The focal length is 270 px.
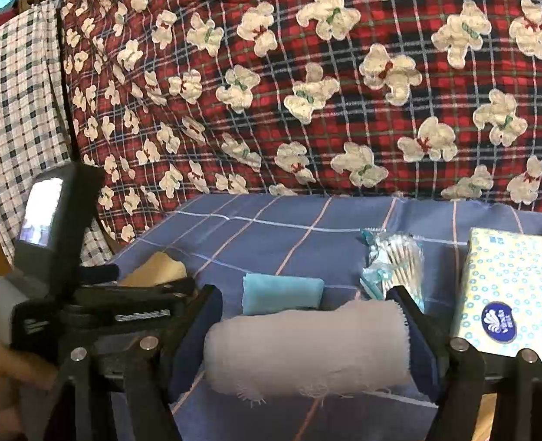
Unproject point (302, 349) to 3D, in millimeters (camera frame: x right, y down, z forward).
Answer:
(10, 43, 82)

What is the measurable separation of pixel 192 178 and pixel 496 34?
0.581 metres

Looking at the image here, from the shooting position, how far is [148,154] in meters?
0.587

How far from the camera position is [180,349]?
74mm

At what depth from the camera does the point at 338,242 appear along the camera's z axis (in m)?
0.293

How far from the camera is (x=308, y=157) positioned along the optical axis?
1.222 feet

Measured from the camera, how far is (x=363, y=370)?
2.99 inches

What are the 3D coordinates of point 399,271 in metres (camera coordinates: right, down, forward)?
(0.103, 0.042, 0.194)

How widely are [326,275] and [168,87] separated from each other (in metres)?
0.402

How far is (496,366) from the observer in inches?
2.03

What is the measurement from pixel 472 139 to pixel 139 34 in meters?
0.584

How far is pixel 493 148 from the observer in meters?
0.235

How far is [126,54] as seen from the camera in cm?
40.2

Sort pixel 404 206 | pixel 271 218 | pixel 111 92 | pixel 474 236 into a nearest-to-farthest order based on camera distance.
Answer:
pixel 474 236 < pixel 404 206 < pixel 271 218 < pixel 111 92

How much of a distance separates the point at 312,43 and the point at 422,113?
0.157 m

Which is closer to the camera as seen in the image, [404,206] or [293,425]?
[293,425]

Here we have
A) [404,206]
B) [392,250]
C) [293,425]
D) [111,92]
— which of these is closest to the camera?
[293,425]

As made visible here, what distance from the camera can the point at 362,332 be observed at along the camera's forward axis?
3.24 inches

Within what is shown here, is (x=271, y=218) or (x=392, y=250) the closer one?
(x=392, y=250)

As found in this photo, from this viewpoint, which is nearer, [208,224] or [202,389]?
[202,389]

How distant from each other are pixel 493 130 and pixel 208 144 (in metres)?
0.447

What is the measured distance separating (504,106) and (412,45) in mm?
132

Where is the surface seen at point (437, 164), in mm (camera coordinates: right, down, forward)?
(209, -73, 286)
